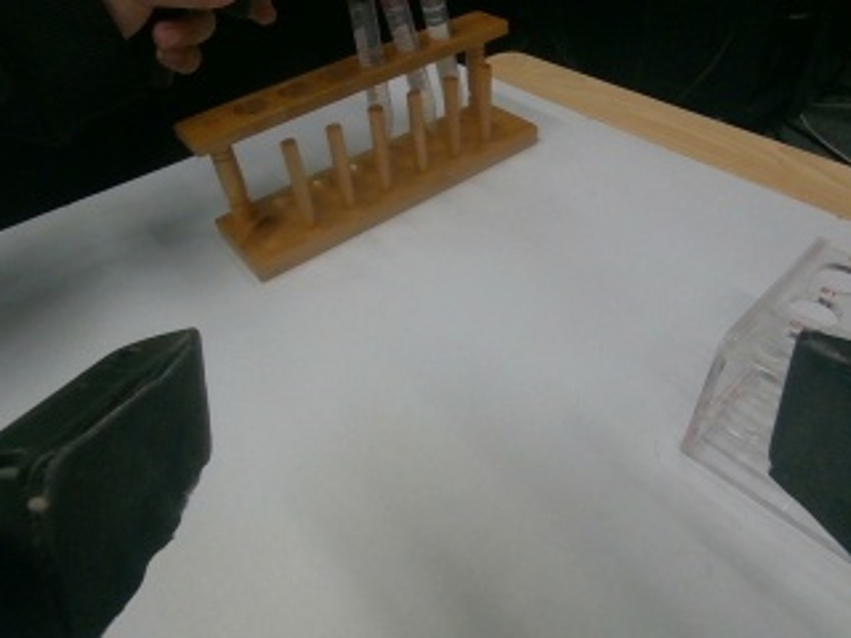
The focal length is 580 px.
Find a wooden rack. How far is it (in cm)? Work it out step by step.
Position in the image: (283, 227)
Edge pixels: (226, 199), (490, 93)
Size in pixels = √((490 - 226)² + (199 - 93)²) = 284 px
True size ≈ 20.0 cm
Distance from the camera = focal length · true size / size in pixels = 580 · 20.0 / 284 = 40.8 cm
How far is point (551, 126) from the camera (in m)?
0.468
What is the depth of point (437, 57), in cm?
39.0
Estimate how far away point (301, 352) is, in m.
0.319
